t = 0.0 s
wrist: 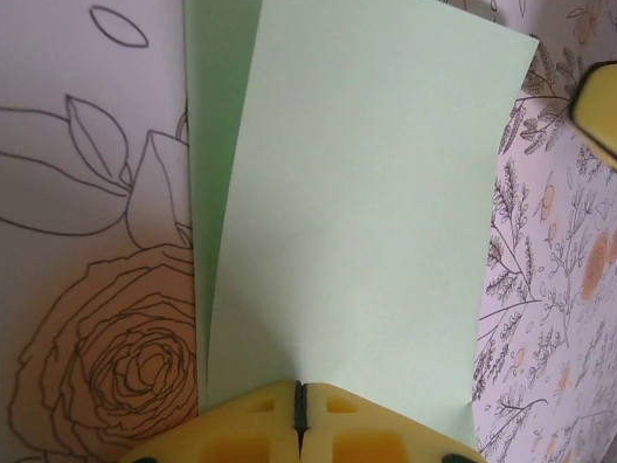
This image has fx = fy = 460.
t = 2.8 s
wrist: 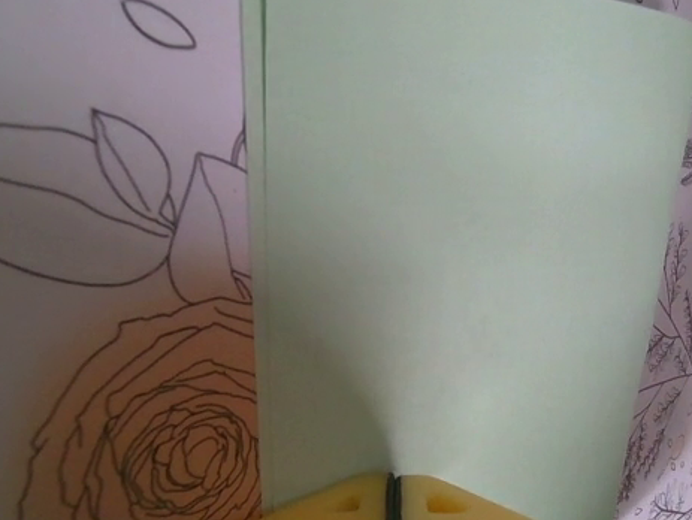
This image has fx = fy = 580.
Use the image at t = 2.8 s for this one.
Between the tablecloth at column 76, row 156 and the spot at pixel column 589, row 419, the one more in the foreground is the tablecloth at column 76, row 156.
